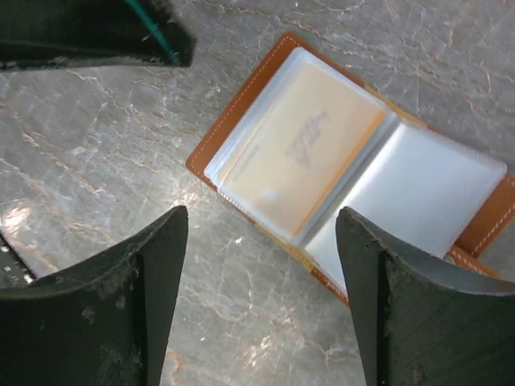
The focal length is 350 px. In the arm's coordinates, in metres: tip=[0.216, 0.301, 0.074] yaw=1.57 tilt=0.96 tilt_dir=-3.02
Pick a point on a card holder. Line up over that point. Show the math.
Card holder: at (511, 194)
Going straight down, the gripper lands at: (276, 211)
Gap right in the image ≈ 0.117 m
Gap up in the image ≈ 0.007 m
Image right, in the arm's axes = (cos(yaw), sin(yaw)) = (cos(1.57), sin(1.57)) = (0.001, 1.000)
Image up, in the arm's axes = (-sin(yaw), cos(yaw)) = (-1.000, 0.001)
Move = gap right * image right + gap up * image up = 0.117 * (0.001, 1.000) + 0.007 * (-1.000, 0.001) = (-0.007, 0.117) m
Goal = tip + move = (0.216, 0.301) + (-0.007, 0.117) = (0.209, 0.418) m
Length of the move = sqrt((-0.007)^2 + 0.117^2) = 0.117 m
Lined up to begin with (within 0.02 m)? 0.117 >= 0.02, so no
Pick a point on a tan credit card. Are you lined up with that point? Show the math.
Tan credit card: at (291, 157)
Going straight down, the gripper lands at: (276, 211)
Gap right in the image ≈ 0.009 m
Gap up in the image ≈ 0.030 m
Image right, in the arm's axes = (cos(yaw), sin(yaw)) = (cos(1.57), sin(1.57)) = (0.001, 1.000)
Image up, in the arm's axes = (-sin(yaw), cos(yaw)) = (-1.000, 0.001)
Move = gap right * image right + gap up * image up = 0.009 * (0.001, 1.000) + 0.030 * (-1.000, 0.001) = (-0.030, 0.009) m
Goal = tip + move = (0.216, 0.301) + (-0.030, 0.009) = (0.186, 0.310) m
Length of the move = sqrt((-0.030)^2 + 0.009^2) = 0.031 m
Lined up (within 0.02 m)? 0.031 >= 0.02, so no
